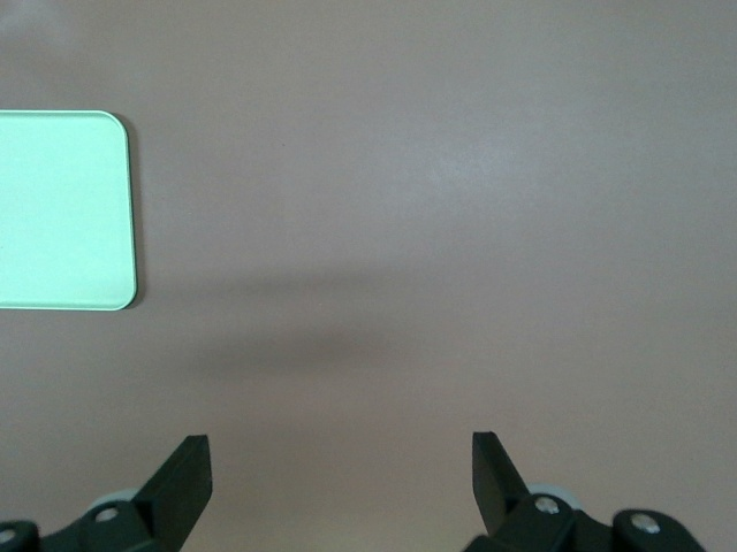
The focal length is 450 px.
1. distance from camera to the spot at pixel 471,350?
60.8 cm
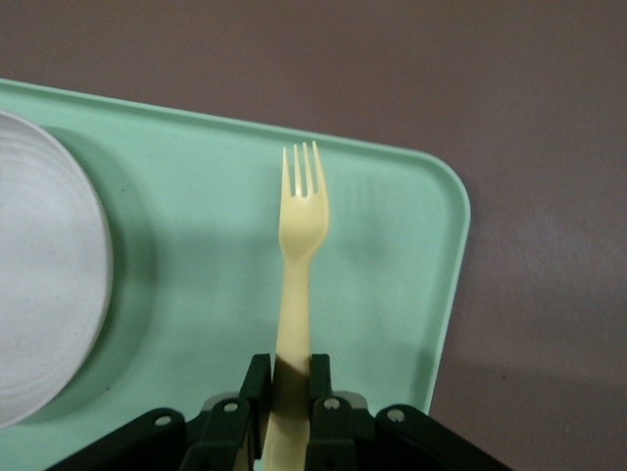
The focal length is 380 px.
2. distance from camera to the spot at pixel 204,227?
23.2 cm
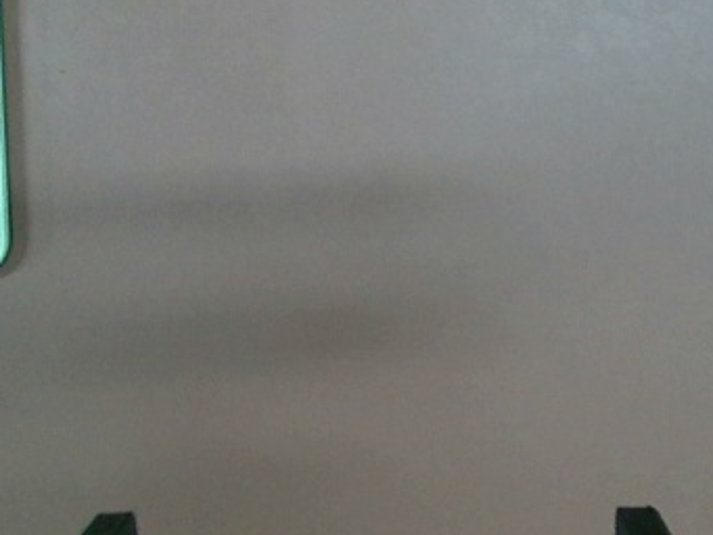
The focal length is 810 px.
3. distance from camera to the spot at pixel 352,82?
55.4 cm
